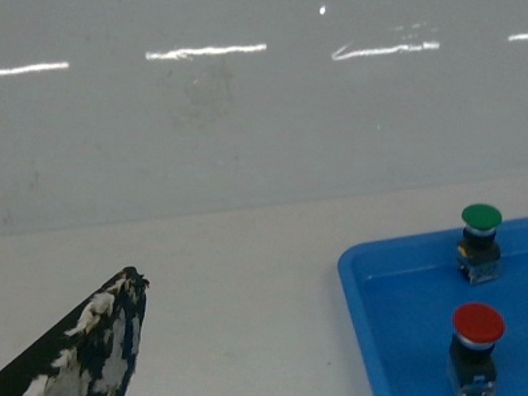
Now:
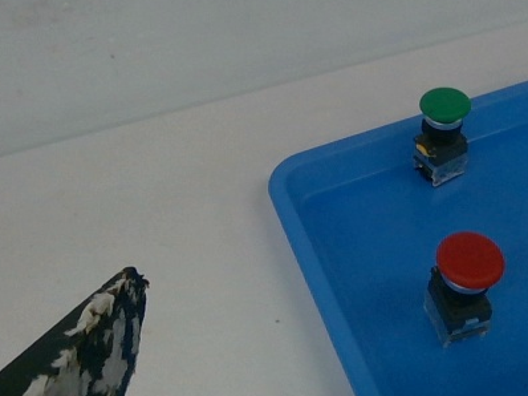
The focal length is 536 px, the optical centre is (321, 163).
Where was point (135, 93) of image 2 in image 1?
[247, 188]
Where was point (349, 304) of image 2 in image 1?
[387, 360]
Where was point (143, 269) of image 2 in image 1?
[234, 312]
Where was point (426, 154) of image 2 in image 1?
[465, 256]
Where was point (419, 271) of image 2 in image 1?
[448, 345]
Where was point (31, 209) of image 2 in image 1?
[158, 260]
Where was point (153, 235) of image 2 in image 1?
[244, 290]
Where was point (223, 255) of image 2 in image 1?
[295, 312]
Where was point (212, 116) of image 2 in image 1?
[303, 211]
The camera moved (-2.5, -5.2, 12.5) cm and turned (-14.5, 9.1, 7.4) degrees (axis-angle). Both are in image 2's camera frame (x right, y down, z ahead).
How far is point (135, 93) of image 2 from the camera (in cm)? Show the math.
Same point in image 1: (247, 188)
Lens distortion: small
With the camera's turn undone = (247, 188) rotated by (14.5, -9.1, -7.4) degrees = (150, 65)
Parallax in y = 65 − 93 = -28 px
Pixels from centre = 65 − 163 = -98 px
Depth = (focal length × move down − pixels from centre × move ahead) / parallax = (536 × (-5.2) − (-98) × 12.5) / (-28) = (-2787.2 − (-1225)) / (-28) = -1562.2 / (-28) = 55.8 cm
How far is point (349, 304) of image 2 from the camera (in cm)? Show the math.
Same point in image 1: (387, 360)
Lens distortion: small
With the camera's turn undone = (387, 360) rotated by (14.5, -9.1, -7.4) degrees = (315, 211)
Parallax in y = 211 − 304 = -93 px
Pixels from centre = 211 − 163 = 48 px
Depth = (focal length × move down − pixels from centre × move ahead) / parallax = (536 × (-5.2) − 48 × 12.5) / (-93) = (-2787.2 − 600) / (-93) = -3387.2 / (-93) = 36.4 cm
